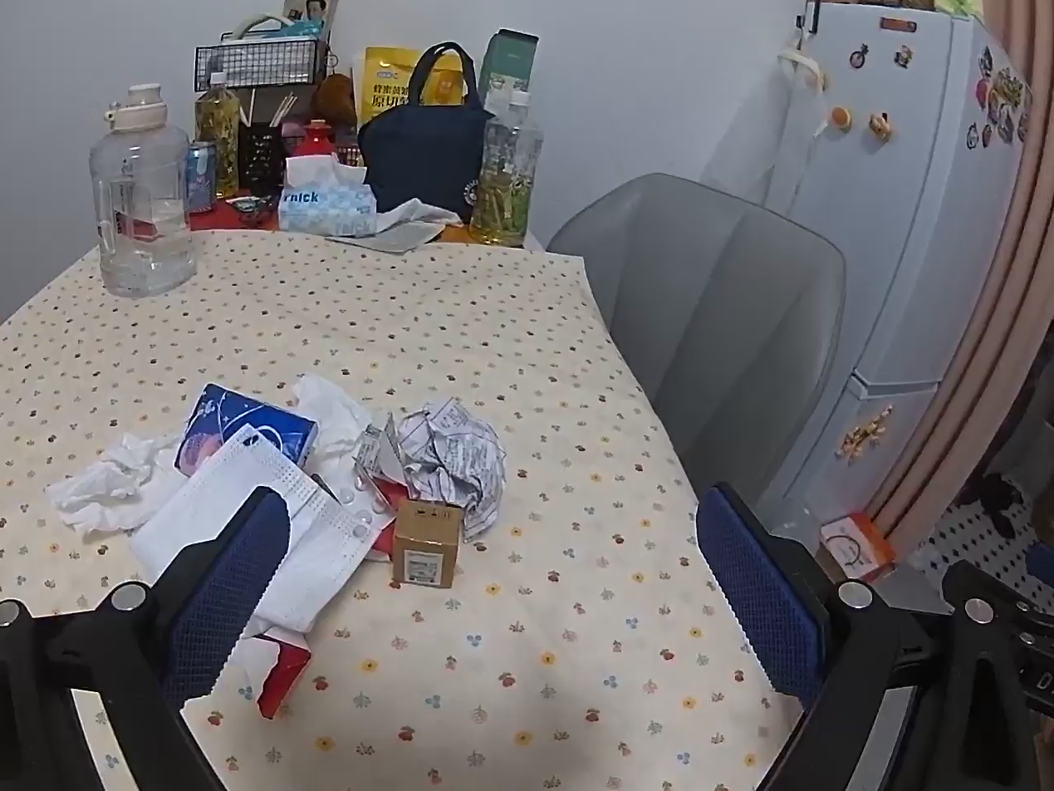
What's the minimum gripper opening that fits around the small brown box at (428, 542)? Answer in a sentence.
The breadth of the small brown box at (428, 542) is about 0.032 m.
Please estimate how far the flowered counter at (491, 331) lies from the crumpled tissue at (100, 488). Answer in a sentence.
Taking depth into account, the flowered counter at (491, 331) and the crumpled tissue at (100, 488) are 0.381 m apart.
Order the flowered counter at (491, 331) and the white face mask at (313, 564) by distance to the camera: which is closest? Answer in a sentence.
When the flowered counter at (491, 331) and the white face mask at (313, 564) are compared by distance to the camera, the closer is the white face mask.
